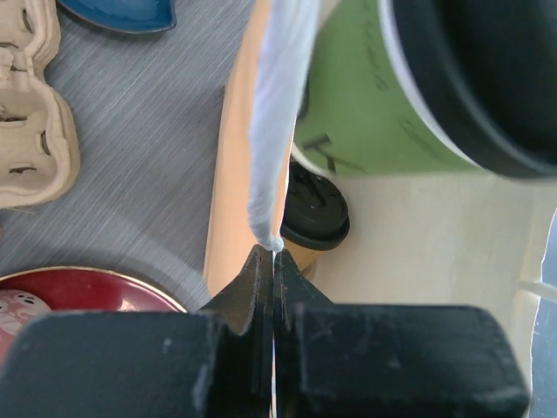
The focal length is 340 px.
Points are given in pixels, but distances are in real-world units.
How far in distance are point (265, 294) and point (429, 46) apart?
0.069m

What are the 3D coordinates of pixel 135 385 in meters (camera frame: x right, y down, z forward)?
(-0.013, 0.015, 0.030)

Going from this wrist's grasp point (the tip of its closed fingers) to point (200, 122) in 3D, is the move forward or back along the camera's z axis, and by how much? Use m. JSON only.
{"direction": "forward", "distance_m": 0.213}

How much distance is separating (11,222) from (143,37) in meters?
0.221

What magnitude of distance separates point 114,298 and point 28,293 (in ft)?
0.247

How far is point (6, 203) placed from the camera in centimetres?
26.7

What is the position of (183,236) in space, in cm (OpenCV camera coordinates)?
(-10.3, 2.7, 36.6)

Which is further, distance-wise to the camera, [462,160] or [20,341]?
[462,160]

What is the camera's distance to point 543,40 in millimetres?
61

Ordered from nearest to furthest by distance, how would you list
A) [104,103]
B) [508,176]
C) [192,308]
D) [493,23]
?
[493,23], [508,176], [104,103], [192,308]

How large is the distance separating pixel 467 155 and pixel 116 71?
355 mm

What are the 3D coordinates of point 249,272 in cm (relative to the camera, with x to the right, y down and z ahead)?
(-1.0, 2.0, 11.0)

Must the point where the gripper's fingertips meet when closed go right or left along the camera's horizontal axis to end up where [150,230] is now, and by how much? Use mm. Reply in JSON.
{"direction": "left", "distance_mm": 131}

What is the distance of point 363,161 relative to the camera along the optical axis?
0.399 feet

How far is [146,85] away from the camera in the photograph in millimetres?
347

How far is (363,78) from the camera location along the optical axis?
91mm

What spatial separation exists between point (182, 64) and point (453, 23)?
33.7 cm

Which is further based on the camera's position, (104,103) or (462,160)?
(104,103)

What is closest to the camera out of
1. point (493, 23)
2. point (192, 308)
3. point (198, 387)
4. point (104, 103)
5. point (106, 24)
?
point (198, 387)

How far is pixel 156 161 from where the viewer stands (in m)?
0.354

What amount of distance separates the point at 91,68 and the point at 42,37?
0.218 ft

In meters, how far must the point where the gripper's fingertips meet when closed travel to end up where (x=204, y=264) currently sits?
0.234

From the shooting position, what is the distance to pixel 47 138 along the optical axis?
27.4 centimetres

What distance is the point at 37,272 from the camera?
31.3 centimetres

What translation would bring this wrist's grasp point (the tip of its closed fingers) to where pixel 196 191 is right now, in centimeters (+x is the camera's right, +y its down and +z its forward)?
(-8.6, -3.9, 21.7)

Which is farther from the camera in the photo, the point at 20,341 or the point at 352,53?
the point at 352,53

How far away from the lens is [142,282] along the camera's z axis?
33.7 cm
